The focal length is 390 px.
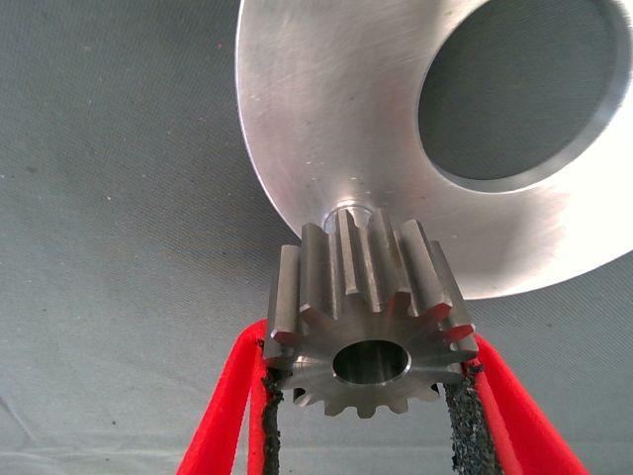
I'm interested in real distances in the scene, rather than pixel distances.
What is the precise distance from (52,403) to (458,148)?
20.9 centimetres

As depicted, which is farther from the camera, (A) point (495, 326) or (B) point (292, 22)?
(A) point (495, 326)

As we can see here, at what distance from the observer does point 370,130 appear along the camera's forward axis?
0.098 meters

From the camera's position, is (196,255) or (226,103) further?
(196,255)

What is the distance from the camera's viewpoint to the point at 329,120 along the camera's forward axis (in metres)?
0.096

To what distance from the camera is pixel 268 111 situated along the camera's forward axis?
9.5 centimetres

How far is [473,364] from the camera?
0.254 ft

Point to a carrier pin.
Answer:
(360,216)

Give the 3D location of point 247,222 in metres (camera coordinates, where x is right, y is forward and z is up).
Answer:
(-0.023, 0.120, 0.006)

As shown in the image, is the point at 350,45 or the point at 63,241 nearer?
the point at 350,45

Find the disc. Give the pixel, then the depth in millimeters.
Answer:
[325, 118], 96 millimeters

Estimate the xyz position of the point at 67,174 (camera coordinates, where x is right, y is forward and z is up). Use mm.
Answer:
(-73, 109, 19)

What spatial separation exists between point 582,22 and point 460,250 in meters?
0.065

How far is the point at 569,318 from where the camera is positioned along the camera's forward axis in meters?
0.149

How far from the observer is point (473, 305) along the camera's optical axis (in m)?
0.143

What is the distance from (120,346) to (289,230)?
93 millimetres

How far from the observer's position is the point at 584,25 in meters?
0.087

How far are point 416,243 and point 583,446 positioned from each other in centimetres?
22.1

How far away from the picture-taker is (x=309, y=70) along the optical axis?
0.294ft
